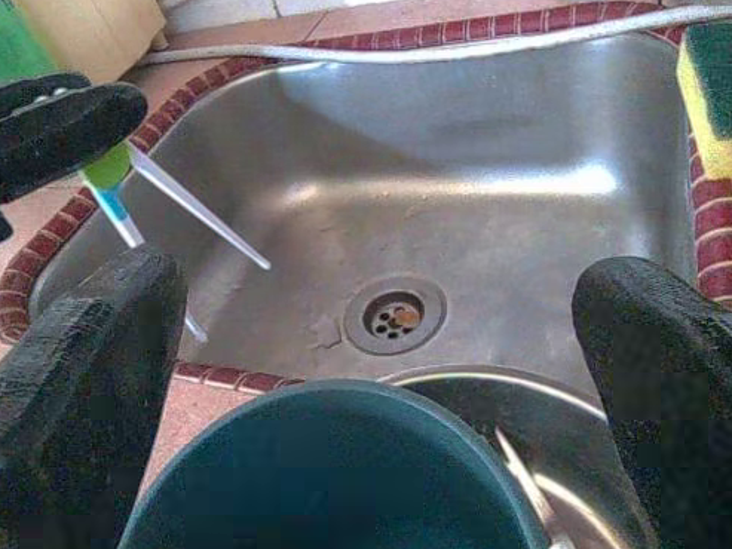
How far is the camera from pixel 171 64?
0.558 meters

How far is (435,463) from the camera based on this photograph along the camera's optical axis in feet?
0.460

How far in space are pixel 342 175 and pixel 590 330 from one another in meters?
0.484

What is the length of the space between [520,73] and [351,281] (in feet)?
0.700

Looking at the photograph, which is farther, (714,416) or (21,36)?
(21,36)

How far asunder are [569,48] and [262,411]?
1.198 feet

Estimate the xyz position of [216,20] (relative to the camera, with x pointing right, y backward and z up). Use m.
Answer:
(-0.153, -0.589, 0.260)

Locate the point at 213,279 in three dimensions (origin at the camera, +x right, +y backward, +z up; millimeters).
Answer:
(-138, -532, -4)

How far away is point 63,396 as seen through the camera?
59 mm

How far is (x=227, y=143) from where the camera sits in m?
0.533

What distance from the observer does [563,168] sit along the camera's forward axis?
48.6cm

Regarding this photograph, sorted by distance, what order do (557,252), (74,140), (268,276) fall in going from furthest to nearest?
1. (268,276)
2. (557,252)
3. (74,140)

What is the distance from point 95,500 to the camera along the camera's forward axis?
0.219 feet

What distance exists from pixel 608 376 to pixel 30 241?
0.409m

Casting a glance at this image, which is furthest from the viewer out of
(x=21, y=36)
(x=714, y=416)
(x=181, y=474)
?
(x=21, y=36)

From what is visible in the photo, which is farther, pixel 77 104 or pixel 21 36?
pixel 21 36

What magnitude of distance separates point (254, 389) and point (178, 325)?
0.170 m

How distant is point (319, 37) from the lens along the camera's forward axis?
0.513 m

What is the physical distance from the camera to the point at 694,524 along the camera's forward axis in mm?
76

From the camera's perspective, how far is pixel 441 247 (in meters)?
0.510

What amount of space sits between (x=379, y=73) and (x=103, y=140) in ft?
0.975

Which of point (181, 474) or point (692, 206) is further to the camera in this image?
point (692, 206)

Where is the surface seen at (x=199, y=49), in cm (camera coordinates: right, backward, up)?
(-15.7, -54.5, 21.2)
